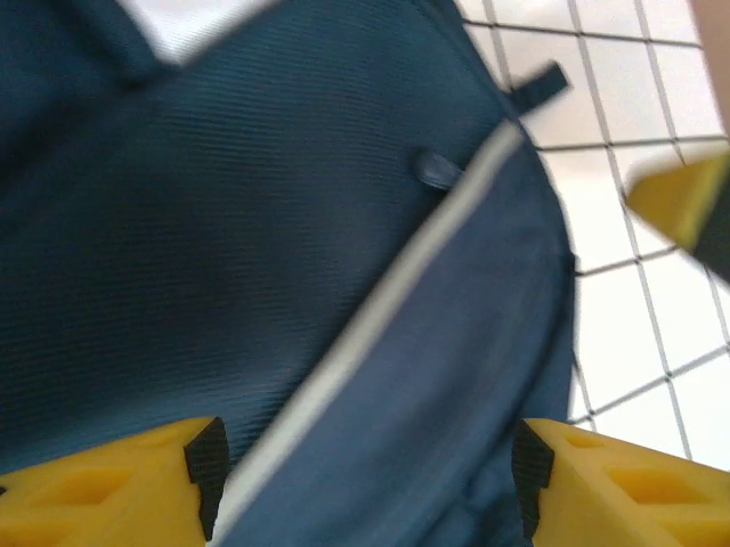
- sensor-to-surface at column 292, row 488 distance: 15 cm.
- spatial distance the surface at column 491, row 125 to the backpack seen at column 228, row 228: 13 cm.
- farther of the surface at column 113, row 188 and the surface at column 491, row 125: The surface at column 491, row 125.
- the backpack seen at column 228, row 228 camera range: 15 cm.
- distance camera to the surface at column 321, row 503: 16 cm.
